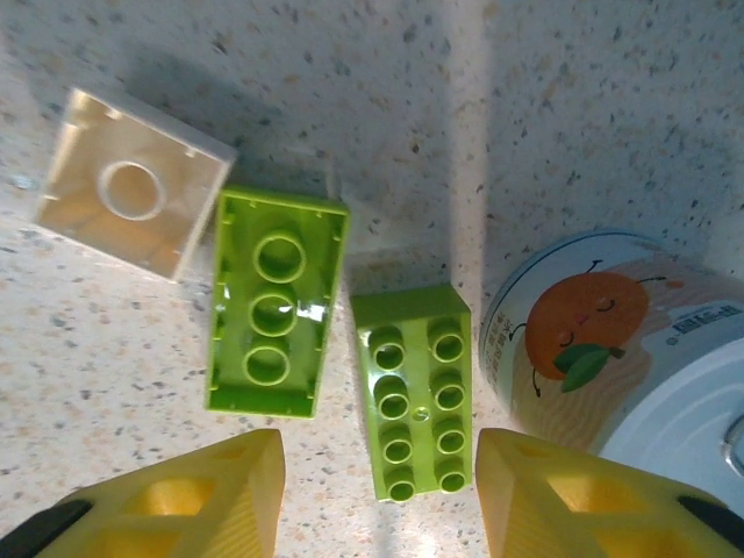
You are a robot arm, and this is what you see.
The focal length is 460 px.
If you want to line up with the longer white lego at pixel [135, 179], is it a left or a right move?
I'd say left.
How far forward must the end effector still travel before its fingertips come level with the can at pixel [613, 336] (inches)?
Roughly 0.6 in ahead of the tips.
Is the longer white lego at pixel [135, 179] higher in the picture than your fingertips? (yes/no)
Yes.
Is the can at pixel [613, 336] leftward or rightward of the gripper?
Right for the can at pixel [613, 336].
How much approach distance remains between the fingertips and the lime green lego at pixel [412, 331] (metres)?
0.036 m forward.
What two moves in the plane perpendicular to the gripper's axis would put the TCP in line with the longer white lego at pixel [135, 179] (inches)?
The sideways and vertical offset from the gripper's axis to the longer white lego at pixel [135, 179] is 2.1 in left and 1.9 in up.
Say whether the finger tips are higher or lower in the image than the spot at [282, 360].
The finger tips are lower in the image.
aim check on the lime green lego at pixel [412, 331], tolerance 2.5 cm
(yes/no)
yes
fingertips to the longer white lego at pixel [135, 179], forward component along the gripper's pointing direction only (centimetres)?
The longer white lego at pixel [135, 179] is 2.9 cm ahead.
